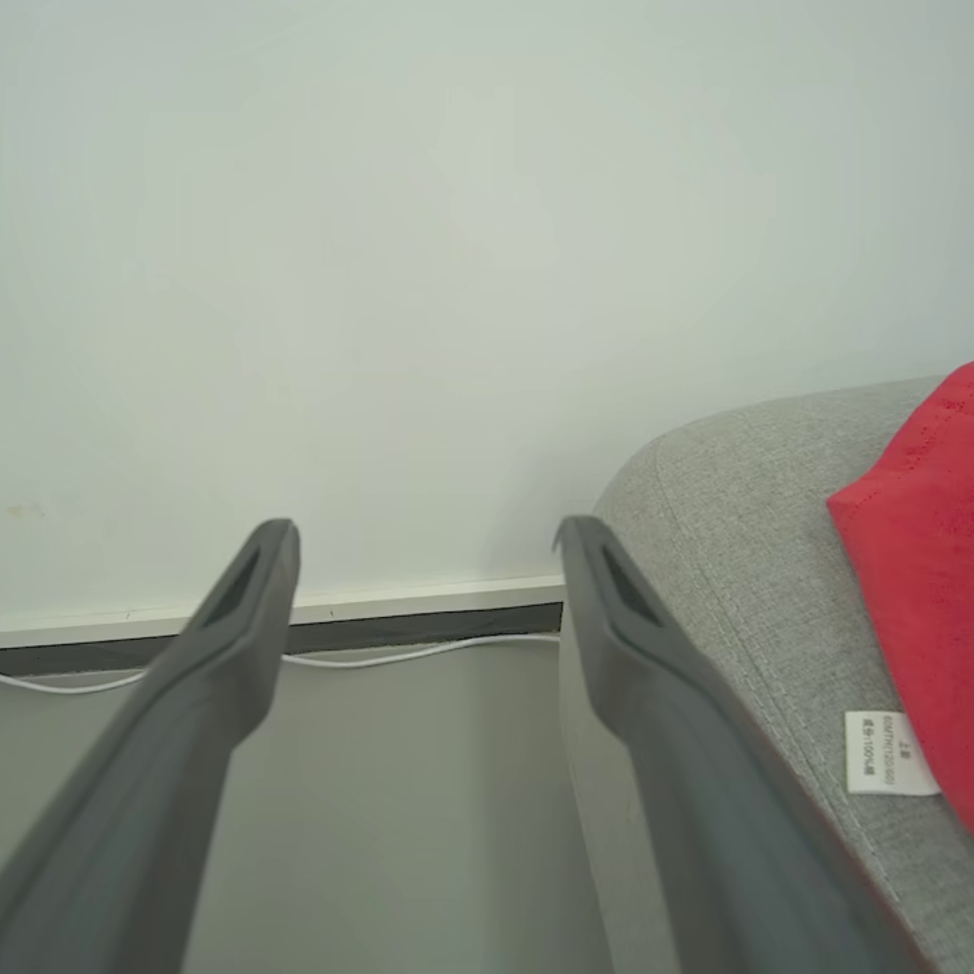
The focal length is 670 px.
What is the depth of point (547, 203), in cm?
41.9
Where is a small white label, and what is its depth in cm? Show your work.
Position in the image: (889, 751)
Endpoints: (891, 712), (891, 794)
Size in the image = 794 - 712 = 82 px
Real size: about 2.2 cm
Depth = focal length * real size / size in the image = 670 * 2.2 / 82 = 18.0 cm
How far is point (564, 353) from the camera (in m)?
0.477
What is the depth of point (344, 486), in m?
0.543
